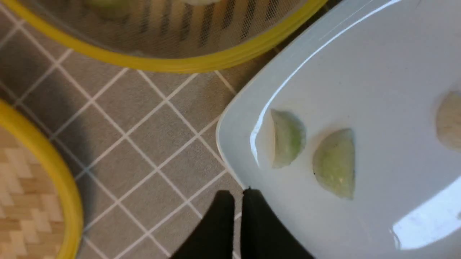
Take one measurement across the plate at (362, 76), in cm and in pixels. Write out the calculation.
Actual span ≈ 17.7 cm
Edge pixels: (216, 129), (435, 129)
Span in the image = 435 − 216 = 219 px
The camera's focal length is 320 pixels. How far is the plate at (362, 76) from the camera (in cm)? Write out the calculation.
Depth = focal length × actual span / span in the image = 320 × 17.7 / 219 = 25.9 cm
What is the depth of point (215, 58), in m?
0.195
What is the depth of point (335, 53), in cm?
25.2
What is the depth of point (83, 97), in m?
0.269
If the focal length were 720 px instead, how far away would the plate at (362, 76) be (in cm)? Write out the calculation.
Depth = focal length × actual span / span in the image = 720 × 17.7 / 219 = 58.2 cm
